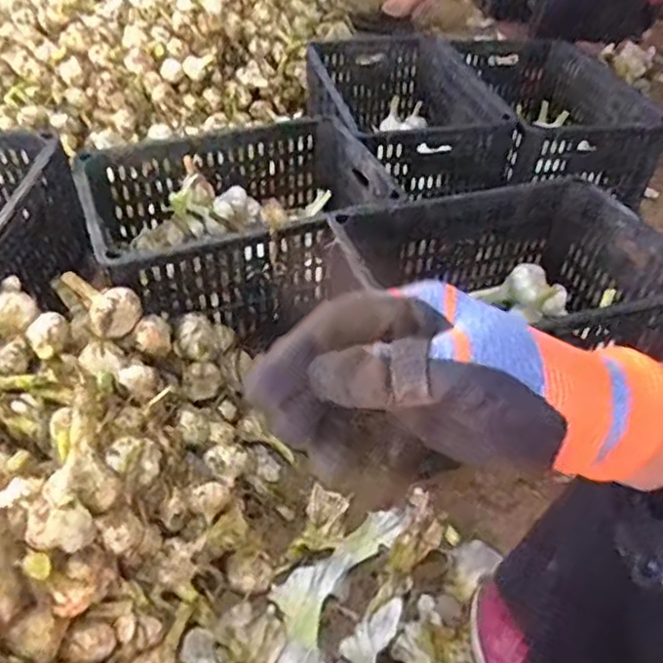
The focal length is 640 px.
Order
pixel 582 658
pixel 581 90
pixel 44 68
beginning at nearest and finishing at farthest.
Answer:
pixel 582 658, pixel 581 90, pixel 44 68

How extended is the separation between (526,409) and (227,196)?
830mm

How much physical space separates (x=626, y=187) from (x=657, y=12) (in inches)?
17.22

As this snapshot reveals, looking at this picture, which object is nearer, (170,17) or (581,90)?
(581,90)

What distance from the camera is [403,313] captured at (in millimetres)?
275

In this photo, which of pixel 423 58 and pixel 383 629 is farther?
pixel 423 58

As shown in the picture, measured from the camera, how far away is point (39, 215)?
2.985 ft

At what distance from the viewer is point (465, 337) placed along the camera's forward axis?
0.254 metres

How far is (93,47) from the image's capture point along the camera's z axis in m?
1.233

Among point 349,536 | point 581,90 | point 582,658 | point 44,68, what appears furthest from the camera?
point 44,68

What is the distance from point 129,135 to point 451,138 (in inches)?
23.69

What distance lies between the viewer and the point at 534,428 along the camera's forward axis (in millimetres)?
253

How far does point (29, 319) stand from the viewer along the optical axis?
793mm

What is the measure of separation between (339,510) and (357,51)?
36.34 inches

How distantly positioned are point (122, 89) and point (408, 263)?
0.699m

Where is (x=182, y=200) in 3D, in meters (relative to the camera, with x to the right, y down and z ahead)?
(-0.223, -0.197, 0.964)

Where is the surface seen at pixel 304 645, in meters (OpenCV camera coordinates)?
(-0.029, 0.337, 0.688)

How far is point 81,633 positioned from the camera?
60.9cm

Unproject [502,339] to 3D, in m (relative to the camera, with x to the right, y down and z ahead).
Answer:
(0.068, 0.003, 0.256)

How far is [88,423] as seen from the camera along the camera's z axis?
0.651m

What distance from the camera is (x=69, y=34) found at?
1.217 meters

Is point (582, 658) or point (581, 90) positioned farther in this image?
point (581, 90)

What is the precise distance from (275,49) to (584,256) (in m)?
0.778
